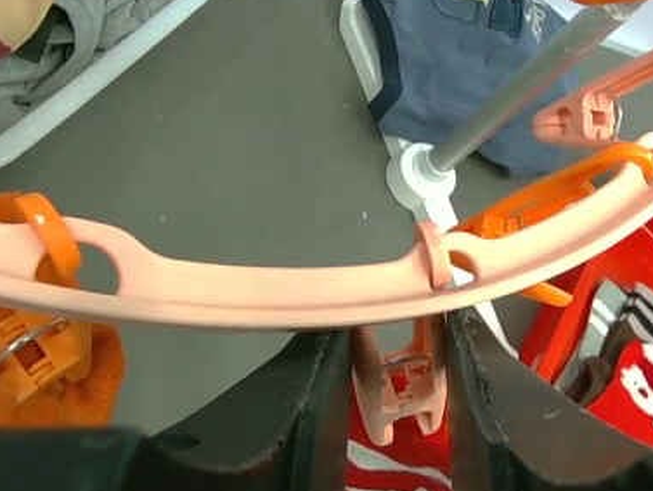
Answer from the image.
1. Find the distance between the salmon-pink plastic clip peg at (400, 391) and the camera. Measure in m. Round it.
0.15 meters.
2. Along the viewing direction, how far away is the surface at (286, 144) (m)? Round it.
0.57 meters.
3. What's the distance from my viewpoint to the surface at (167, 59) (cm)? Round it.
55 centimeters.
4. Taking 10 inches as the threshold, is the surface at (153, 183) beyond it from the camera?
Yes.
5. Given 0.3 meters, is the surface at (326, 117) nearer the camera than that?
No.
